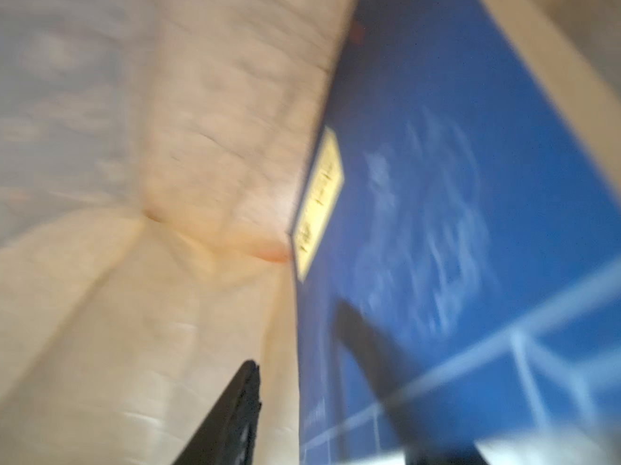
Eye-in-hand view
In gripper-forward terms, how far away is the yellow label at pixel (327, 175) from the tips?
6.8 centimeters.
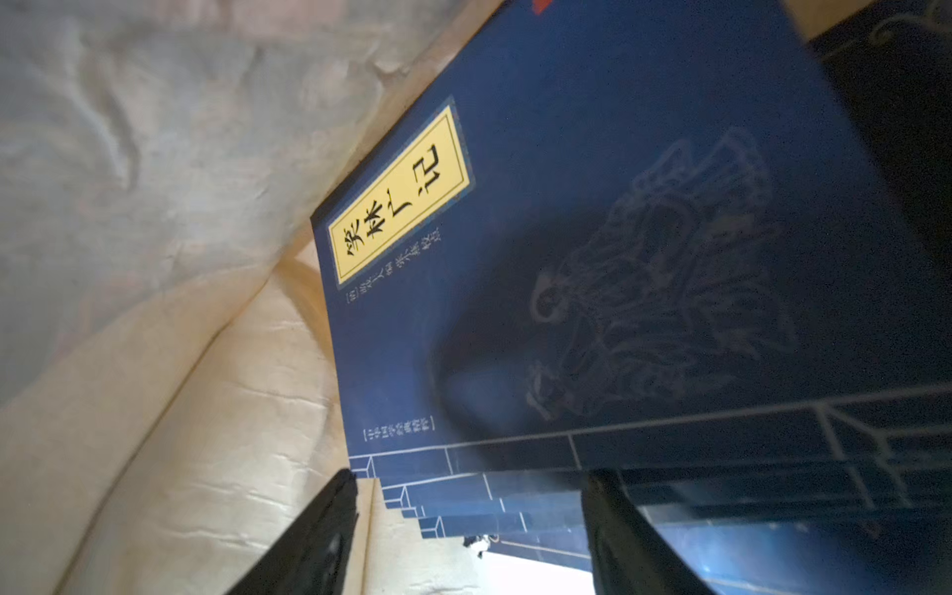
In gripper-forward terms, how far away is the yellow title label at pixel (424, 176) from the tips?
6.2 centimeters.
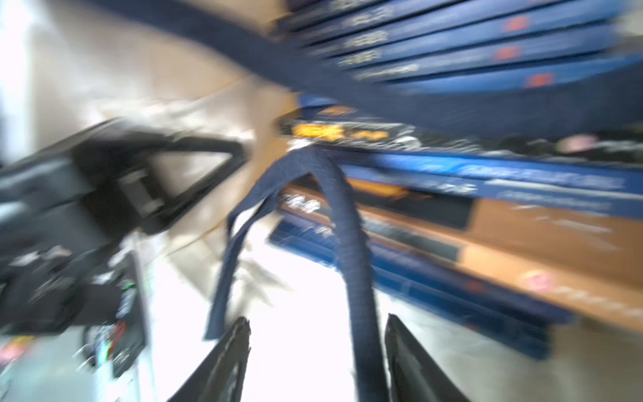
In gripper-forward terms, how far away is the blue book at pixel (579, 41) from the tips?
5.5 centimeters.
